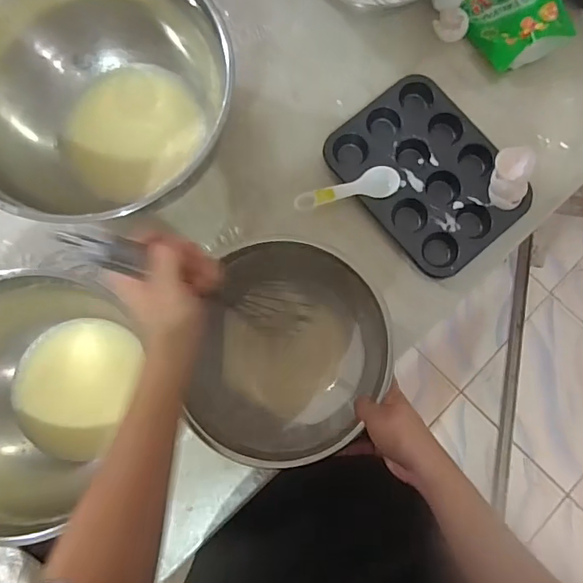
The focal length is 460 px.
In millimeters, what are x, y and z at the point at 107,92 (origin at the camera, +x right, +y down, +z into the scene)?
(-246, -269, 639)

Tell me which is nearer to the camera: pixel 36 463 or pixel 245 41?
pixel 36 463

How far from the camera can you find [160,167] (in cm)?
62.5

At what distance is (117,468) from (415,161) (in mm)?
500

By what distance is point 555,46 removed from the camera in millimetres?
620

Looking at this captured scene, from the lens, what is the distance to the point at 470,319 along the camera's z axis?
4.189 ft

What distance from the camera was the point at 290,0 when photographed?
2.186 feet

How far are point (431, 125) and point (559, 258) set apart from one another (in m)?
0.861

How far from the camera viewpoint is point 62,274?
0.520 metres

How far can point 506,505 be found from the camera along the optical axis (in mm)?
1155

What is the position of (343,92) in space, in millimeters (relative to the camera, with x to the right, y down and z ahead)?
(75, -282, 635)

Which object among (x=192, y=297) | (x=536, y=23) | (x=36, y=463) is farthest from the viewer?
(x=536, y=23)

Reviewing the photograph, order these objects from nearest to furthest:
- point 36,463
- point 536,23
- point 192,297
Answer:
point 192,297, point 36,463, point 536,23

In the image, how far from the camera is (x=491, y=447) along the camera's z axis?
4.028 ft

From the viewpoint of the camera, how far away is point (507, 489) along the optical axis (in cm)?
115.6

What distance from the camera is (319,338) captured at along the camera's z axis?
57.9 centimetres

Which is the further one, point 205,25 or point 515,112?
point 515,112

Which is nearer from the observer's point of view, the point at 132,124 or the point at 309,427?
the point at 309,427

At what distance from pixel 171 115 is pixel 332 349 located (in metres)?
0.413

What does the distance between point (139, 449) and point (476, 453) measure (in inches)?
44.25

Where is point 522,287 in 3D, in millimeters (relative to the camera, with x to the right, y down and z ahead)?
(638, -11, 1207)

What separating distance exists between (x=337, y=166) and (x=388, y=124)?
9.5 centimetres

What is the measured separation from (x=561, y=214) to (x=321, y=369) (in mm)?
988
